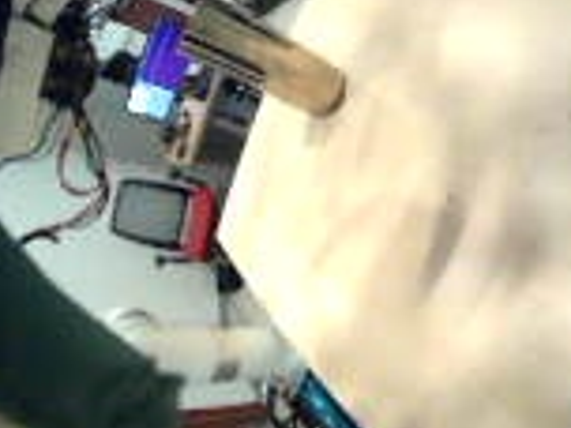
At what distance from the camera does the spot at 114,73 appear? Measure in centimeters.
About 265.2 cm.
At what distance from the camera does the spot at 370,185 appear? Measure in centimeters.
About 37.5 cm.
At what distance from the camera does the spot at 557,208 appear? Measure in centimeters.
About 17.5 cm.
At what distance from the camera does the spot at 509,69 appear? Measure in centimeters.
About 22.3 cm.
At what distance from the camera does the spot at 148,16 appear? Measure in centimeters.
About 310.7 cm.
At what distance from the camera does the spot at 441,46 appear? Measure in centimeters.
About 30.3 cm.
